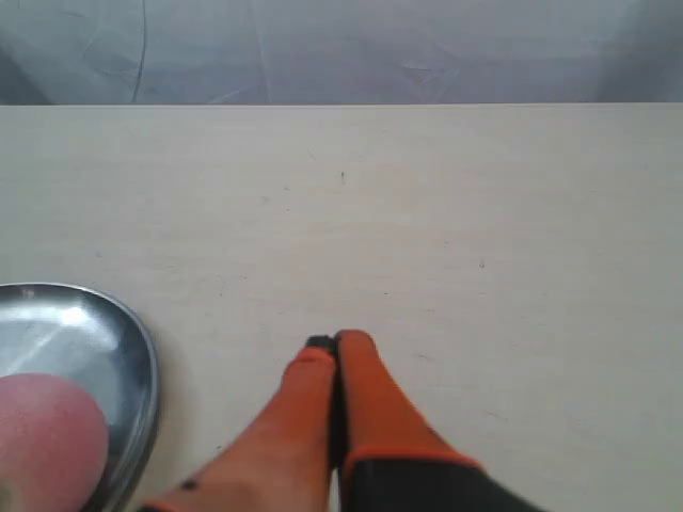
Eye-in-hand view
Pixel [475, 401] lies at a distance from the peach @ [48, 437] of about 22 centimetres.
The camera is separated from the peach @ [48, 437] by 25 centimetres.
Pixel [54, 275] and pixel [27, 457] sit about 21 centimetres from each other.
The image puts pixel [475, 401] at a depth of 31 centimetres.
